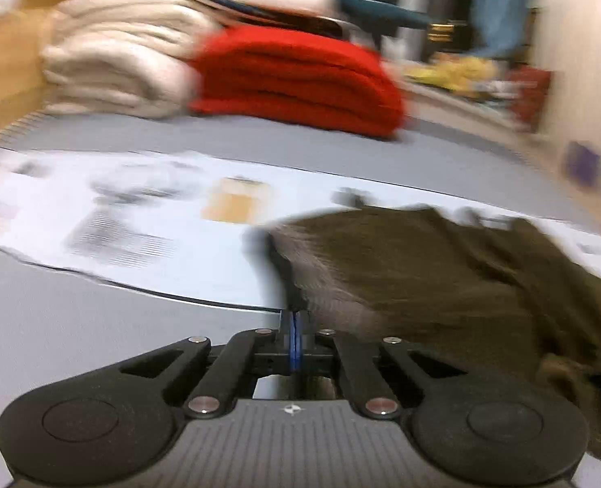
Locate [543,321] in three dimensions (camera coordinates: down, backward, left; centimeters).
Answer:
(8.4, -24.0, -26.2)

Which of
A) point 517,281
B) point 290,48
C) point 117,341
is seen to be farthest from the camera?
point 290,48

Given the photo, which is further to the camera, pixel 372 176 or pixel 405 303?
pixel 372 176

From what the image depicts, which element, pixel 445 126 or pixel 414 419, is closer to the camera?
pixel 414 419

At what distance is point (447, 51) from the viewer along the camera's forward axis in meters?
1.633

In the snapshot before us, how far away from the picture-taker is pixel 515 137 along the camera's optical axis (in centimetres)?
117.2

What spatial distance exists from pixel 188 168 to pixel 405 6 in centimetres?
205.5

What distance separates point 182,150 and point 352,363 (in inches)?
20.80

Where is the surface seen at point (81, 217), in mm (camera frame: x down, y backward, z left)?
(-34, -304, 273)

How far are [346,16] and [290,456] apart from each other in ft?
3.360

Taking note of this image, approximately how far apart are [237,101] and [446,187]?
1.770ft

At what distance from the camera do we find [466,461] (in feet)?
0.125

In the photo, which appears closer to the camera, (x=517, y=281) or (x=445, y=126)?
(x=517, y=281)

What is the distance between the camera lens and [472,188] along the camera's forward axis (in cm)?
58.9

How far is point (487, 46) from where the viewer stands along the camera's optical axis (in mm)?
1247

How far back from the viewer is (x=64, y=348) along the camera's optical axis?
173 millimetres

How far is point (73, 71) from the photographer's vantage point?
1.918 ft

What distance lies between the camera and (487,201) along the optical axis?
0.540 metres

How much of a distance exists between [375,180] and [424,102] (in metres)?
0.915

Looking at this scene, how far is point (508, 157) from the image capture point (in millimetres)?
999

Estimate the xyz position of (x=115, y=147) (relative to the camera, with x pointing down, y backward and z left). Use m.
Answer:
(-0.193, -0.498, 0.368)

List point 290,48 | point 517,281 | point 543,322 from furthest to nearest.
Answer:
point 290,48 → point 517,281 → point 543,322

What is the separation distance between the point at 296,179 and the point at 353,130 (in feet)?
1.183
